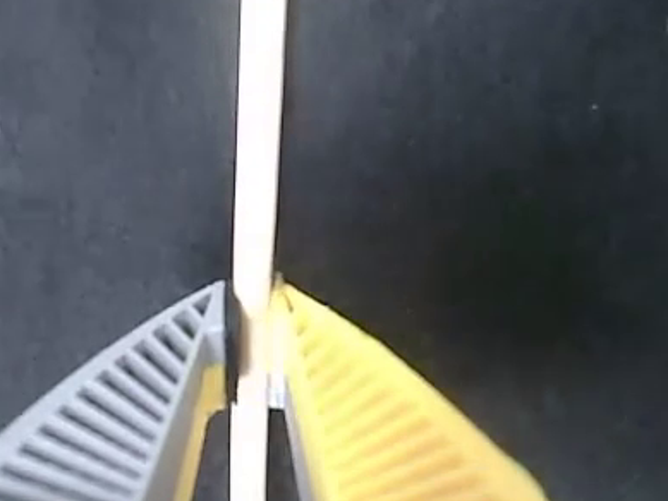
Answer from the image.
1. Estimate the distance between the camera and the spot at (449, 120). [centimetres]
11.3
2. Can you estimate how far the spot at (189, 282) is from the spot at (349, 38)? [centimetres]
4.7
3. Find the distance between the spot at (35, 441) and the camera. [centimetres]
9.3
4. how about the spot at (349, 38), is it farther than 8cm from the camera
yes
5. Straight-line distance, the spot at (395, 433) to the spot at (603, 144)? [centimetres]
5.1
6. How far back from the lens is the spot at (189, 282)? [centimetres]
12.6
